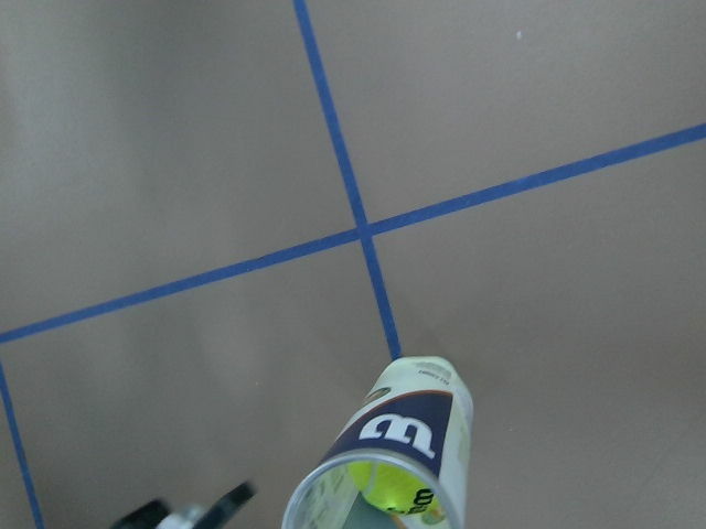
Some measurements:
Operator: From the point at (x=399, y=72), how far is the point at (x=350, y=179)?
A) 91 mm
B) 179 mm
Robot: A
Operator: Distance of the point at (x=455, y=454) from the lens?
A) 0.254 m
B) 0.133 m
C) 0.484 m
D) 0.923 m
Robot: A
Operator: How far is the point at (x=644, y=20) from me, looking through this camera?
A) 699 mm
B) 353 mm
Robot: B
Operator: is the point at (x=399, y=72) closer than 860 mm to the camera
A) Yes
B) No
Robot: A
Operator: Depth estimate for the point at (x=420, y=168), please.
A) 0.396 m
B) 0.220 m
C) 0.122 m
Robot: A
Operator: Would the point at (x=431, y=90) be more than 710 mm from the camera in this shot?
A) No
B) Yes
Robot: A
